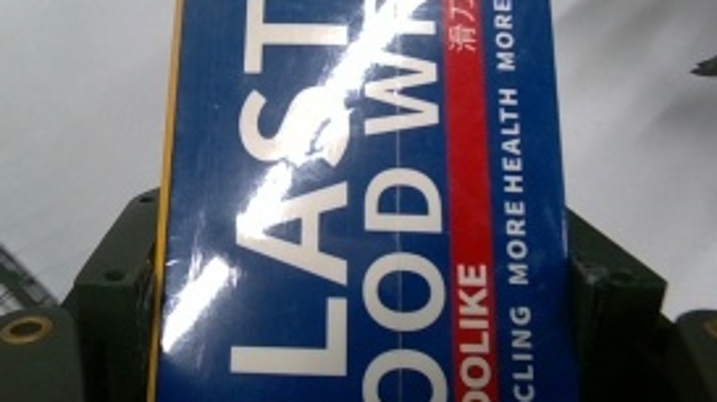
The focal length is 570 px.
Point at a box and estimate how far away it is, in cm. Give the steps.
Pixel: (355, 229)
Edge pixels: (161, 218), (565, 218)
Span in pixels = 565 - 161 = 404 px
Physical span ~ 5.7 cm
Depth = focal length * physical span / span in pixels = 570 * 5.7 / 404 = 8.0 cm
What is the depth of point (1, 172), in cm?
24.5
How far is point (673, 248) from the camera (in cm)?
26.5
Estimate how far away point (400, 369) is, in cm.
7.4
